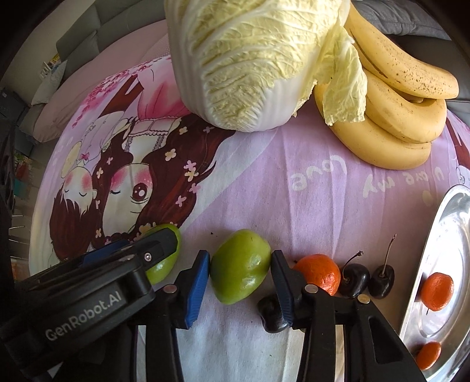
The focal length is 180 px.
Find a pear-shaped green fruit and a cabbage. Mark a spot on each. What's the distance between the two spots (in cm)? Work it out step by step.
Pear-shaped green fruit: at (240, 263), depth ≈ 10.6 cm
Cabbage: at (248, 61), depth ≈ 6.5 cm
Gap across the image ≈ 10.3 cm
Depth gap = 10.6 − 6.5 = 4.1 cm
Distance = √(gap across the image² + depth gap²) = √(10.3² + 4.1²) = 11.1 cm
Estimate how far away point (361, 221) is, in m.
0.123
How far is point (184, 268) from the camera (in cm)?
13.9
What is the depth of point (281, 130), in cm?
15.2
